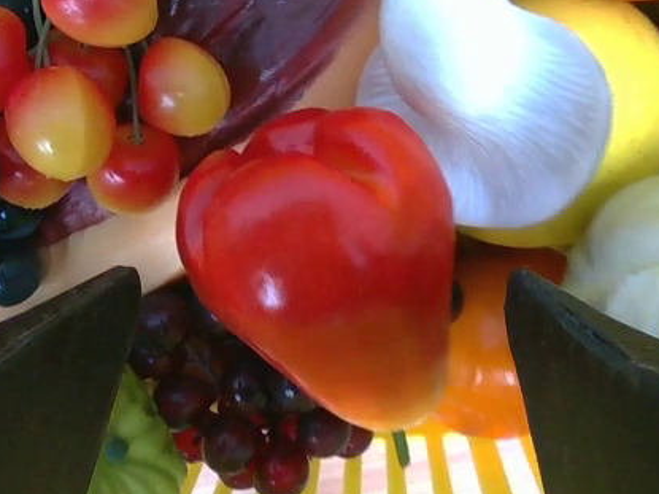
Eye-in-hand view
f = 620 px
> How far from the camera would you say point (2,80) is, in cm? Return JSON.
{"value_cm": 14.0}
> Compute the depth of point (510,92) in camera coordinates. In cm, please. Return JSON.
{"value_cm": 13.5}
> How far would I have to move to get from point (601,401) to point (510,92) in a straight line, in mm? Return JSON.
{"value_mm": 70}
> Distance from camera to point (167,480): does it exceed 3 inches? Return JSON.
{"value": true}
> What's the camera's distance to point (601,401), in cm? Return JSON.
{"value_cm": 9.7}
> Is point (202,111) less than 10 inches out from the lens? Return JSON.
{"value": true}
